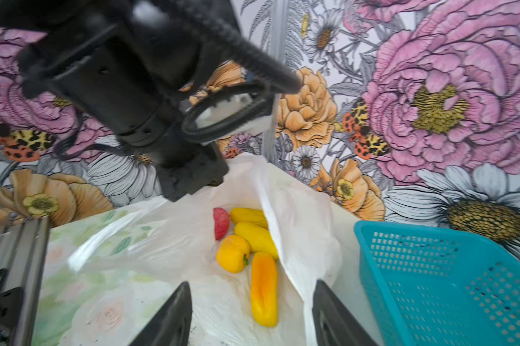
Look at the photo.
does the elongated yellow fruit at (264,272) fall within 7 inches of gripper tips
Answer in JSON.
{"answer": false}
